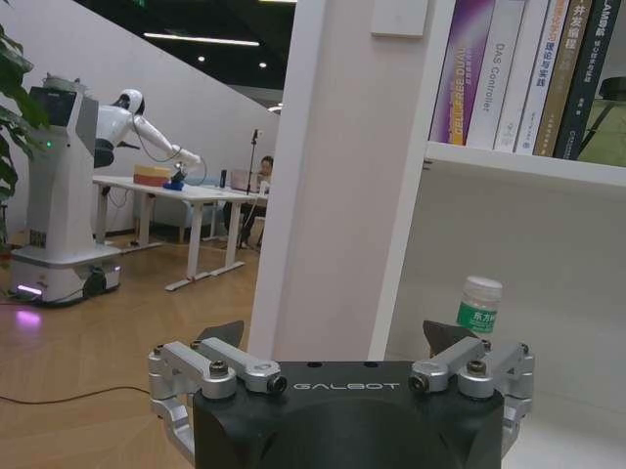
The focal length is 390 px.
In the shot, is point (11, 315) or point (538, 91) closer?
point (538, 91)

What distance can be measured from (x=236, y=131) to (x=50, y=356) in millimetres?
4784

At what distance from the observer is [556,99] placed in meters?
0.415

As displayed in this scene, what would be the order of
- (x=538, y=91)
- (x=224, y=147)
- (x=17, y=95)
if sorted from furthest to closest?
1. (x=224, y=147)
2. (x=17, y=95)
3. (x=538, y=91)

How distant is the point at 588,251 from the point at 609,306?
3.62 inches

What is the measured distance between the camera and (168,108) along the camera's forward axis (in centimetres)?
465.3

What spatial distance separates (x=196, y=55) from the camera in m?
6.161

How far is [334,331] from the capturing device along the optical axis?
2.376 feet

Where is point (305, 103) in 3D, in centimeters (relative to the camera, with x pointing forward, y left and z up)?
(67.2, 1.4, 23.7)

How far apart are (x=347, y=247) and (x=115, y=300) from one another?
2.364m

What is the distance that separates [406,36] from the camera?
623 millimetres

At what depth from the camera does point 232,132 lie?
5.937 metres

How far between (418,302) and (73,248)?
2.369 m

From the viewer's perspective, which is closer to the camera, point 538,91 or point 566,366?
point 538,91

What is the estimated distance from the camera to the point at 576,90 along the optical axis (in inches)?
16.11

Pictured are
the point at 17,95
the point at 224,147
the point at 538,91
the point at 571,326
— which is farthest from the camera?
the point at 224,147

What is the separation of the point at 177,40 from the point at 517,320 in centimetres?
686.1

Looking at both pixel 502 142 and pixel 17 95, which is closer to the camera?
pixel 502 142

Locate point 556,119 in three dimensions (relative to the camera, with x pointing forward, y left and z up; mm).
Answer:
(417, -265, 130)

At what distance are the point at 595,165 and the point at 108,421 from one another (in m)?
1.696

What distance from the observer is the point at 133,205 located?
169.79 inches

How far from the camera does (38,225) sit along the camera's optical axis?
7.436 feet

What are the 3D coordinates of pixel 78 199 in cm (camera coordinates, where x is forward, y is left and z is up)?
(231.1, 142.3, 23.3)
